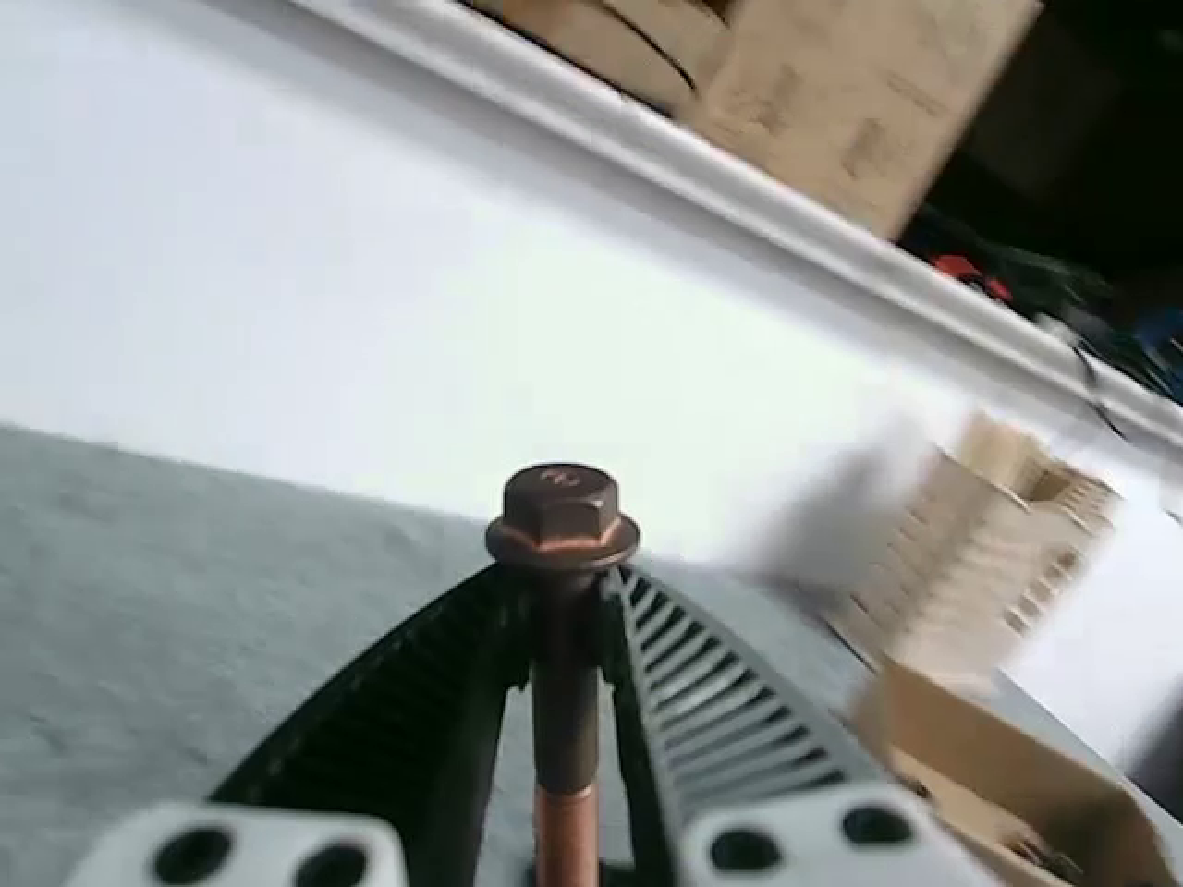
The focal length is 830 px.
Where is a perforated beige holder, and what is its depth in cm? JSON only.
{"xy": [995, 534], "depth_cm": 55.0}
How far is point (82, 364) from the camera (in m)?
0.407
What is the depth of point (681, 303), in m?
0.520
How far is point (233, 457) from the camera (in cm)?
45.5
